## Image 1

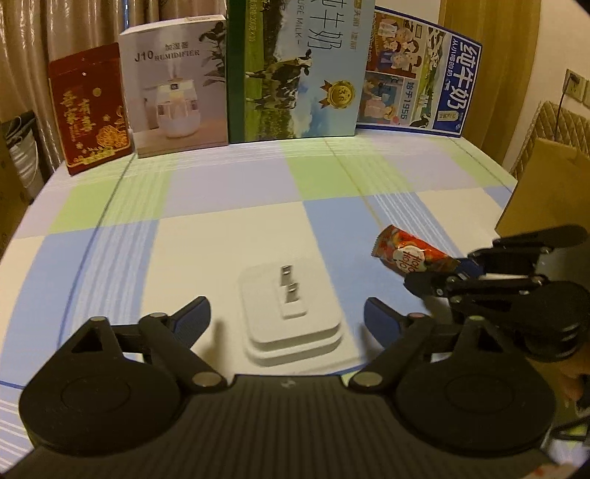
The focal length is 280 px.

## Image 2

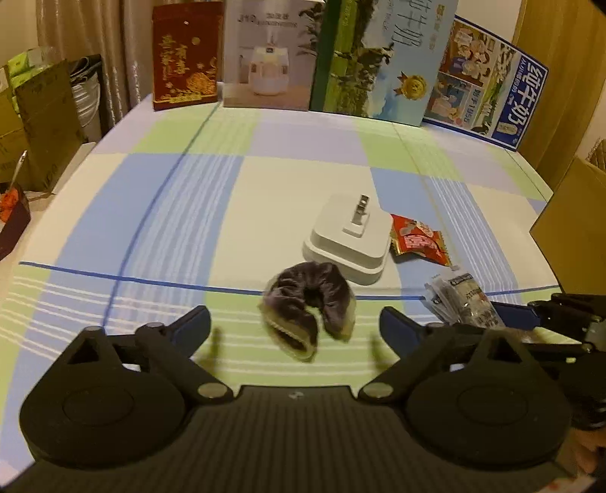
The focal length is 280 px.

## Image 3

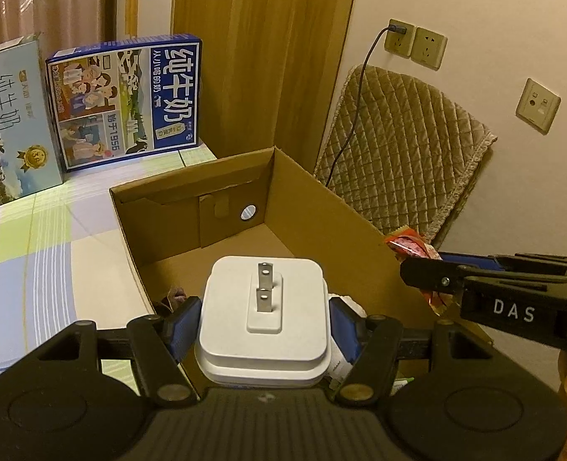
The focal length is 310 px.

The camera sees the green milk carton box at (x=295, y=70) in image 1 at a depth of 0.321 meters.
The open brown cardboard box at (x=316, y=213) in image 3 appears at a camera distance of 0.367 meters.
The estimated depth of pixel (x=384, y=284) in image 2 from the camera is 0.211 meters.
